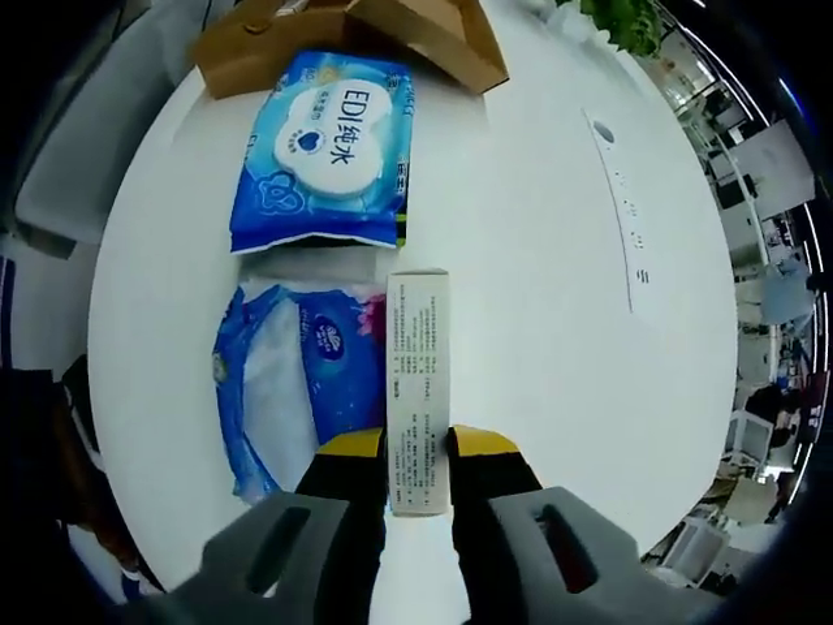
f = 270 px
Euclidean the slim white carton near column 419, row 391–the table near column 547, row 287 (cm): 14.5
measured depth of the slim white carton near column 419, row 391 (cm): 11.8
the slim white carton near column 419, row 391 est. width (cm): 2.8
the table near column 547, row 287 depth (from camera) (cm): 20.4
